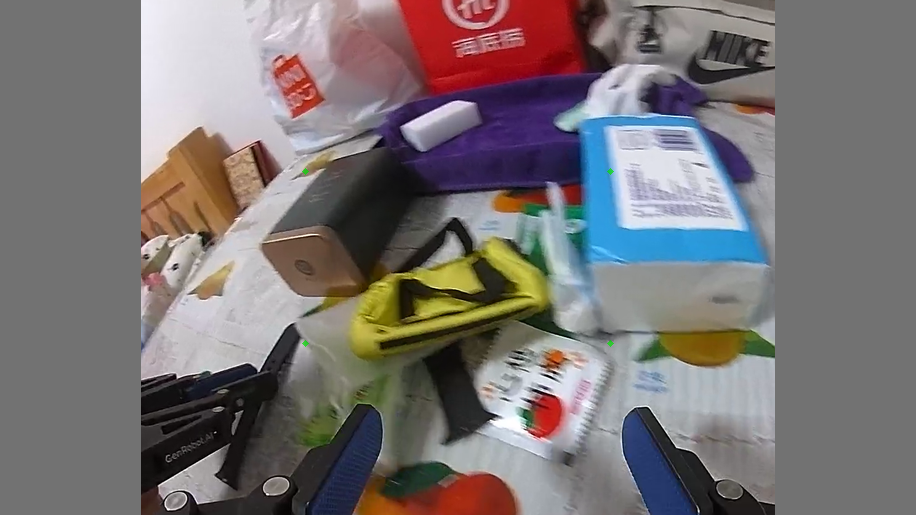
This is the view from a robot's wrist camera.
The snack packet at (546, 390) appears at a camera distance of 173 mm.
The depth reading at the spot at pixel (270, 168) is 920 mm.
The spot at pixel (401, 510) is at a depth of 153 mm.
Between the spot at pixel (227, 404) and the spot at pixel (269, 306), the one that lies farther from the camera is the spot at pixel (269, 306).
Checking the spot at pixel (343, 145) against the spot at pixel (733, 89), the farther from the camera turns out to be the spot at pixel (343, 145).
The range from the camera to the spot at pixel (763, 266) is 131 mm.
